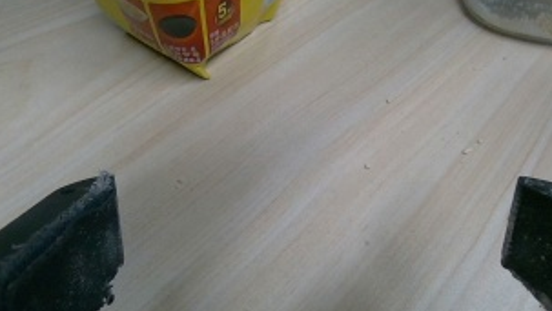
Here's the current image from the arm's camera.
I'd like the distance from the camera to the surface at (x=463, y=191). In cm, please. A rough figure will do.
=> Somewhere near 15 cm.
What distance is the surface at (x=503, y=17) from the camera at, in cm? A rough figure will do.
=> Looks like 20 cm.
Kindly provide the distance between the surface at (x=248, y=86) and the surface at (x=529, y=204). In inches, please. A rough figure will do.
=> Roughly 5 in in a straight line.
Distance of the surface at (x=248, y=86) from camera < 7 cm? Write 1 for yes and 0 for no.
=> 0
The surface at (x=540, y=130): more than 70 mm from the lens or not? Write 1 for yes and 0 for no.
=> 1
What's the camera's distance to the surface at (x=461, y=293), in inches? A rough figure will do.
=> I'd say 5 in.
